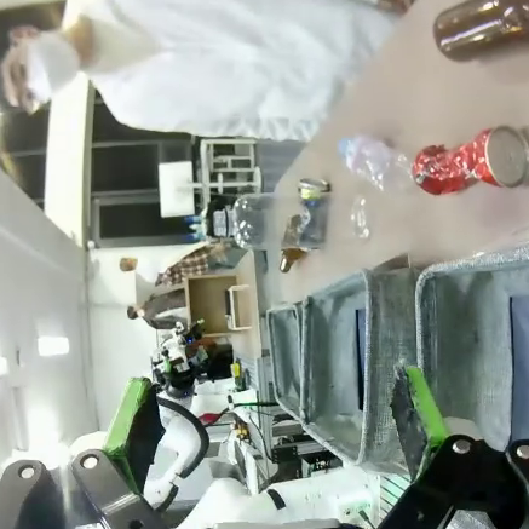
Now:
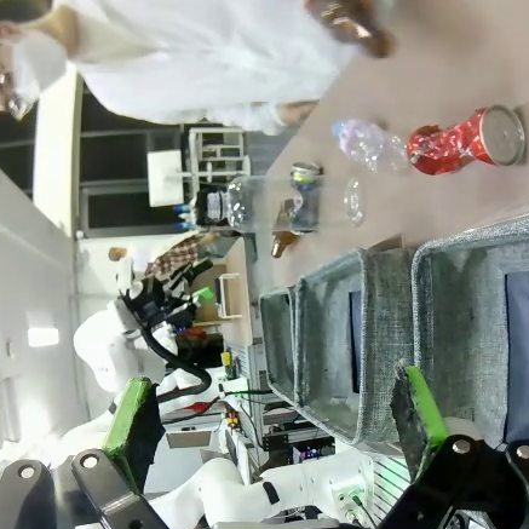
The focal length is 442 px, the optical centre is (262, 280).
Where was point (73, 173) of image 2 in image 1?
[84, 183]
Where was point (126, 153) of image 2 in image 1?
[137, 163]
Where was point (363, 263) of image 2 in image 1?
[368, 284]
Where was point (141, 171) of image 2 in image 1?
[152, 181]
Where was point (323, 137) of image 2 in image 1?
[330, 153]
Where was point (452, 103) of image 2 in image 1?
[458, 122]
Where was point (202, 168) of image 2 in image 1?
[213, 179]
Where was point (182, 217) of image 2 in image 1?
[193, 228]
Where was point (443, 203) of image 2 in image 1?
[449, 224]
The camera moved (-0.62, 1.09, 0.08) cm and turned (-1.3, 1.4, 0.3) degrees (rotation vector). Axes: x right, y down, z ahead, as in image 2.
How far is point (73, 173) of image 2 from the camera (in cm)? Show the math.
Match in image 1: (84, 183)
Lens distortion: too large to triangulate
Estimated depth ≈ 526.9 cm
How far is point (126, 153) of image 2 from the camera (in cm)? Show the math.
Match in image 1: (137, 163)
Lens distortion: too large to triangulate
Estimated depth ≈ 559.9 cm
